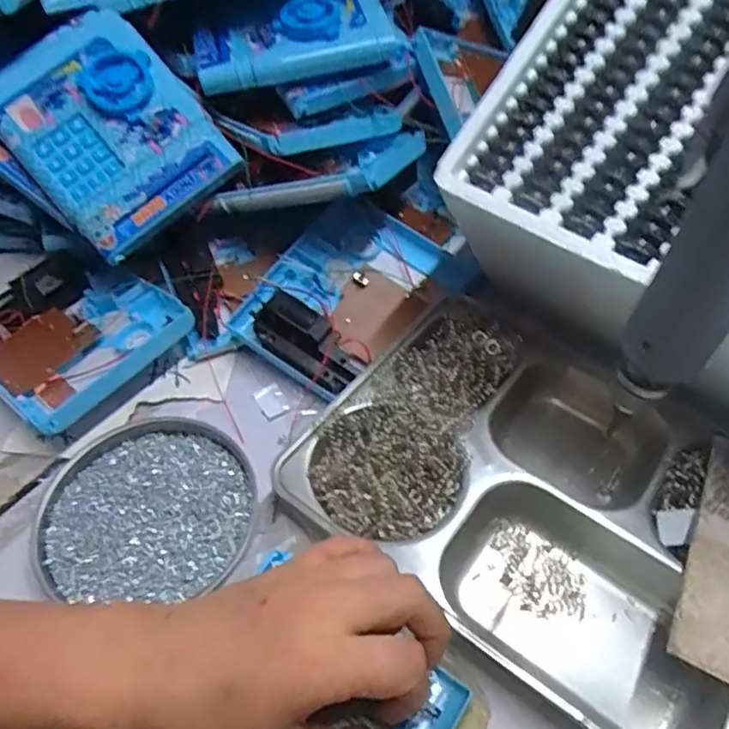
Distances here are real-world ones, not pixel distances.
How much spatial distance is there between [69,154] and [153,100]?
0.08 metres

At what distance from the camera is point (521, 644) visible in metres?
0.35

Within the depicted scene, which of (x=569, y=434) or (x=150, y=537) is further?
(x=569, y=434)

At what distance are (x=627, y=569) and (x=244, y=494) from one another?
0.25m

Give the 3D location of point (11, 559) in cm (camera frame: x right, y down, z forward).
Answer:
(-23.1, 12.8, 39.5)

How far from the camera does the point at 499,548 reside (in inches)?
15.15

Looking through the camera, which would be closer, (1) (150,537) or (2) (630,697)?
(2) (630,697)

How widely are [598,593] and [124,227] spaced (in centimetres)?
41.4

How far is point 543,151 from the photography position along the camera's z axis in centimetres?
36.4

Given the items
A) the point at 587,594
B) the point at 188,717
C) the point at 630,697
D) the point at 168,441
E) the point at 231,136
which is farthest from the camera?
the point at 231,136

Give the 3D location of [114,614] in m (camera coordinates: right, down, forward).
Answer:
(-0.114, 0.114, 0.274)

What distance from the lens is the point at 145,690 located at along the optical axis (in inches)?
9.69

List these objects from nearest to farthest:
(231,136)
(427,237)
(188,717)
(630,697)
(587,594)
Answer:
(188,717) → (630,697) → (587,594) → (231,136) → (427,237)

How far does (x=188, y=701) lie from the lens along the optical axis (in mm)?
242

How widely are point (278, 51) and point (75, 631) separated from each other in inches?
17.76

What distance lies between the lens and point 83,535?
1.260ft

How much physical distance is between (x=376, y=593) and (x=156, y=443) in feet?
0.74

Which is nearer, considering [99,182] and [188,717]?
[188,717]

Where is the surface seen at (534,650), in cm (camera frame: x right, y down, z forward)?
(9.9, 16.7, 35.0)

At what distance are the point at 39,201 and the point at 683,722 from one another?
21.43 inches

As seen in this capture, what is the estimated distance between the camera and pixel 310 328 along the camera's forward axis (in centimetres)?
44.2

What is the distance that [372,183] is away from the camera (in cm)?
42.9

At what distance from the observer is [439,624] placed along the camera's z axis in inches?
10.91
